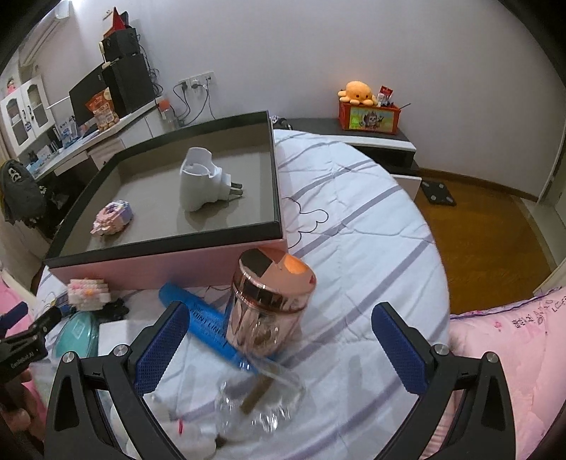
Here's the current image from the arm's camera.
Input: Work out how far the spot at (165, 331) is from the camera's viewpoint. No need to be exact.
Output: 0.08m.
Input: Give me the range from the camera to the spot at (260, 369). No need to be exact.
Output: 0.11m.
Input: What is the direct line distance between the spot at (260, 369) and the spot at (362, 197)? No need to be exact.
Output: 0.19m.
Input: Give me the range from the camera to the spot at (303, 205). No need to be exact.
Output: 0.22m.
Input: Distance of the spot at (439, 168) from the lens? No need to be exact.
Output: 1.30m.
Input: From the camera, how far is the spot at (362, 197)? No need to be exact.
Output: 0.22m.
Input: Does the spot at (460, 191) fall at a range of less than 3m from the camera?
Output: Yes.
